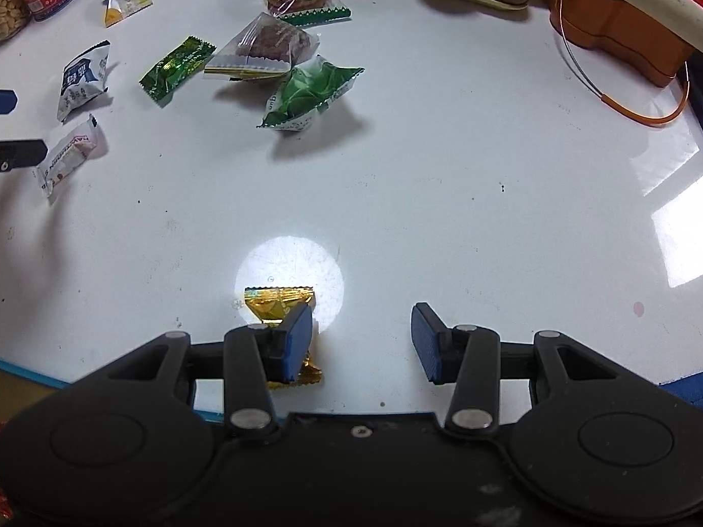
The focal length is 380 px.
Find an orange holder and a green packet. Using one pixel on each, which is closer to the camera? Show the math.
Orange holder: at (623, 23), depth ≈ 25.4 cm
Green packet: at (308, 94), depth ≈ 20.4 cm
Comparison: 20.4 < 25.4
Closer to the camera: green packet
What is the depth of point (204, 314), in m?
0.184
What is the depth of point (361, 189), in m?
0.218
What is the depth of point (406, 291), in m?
0.196
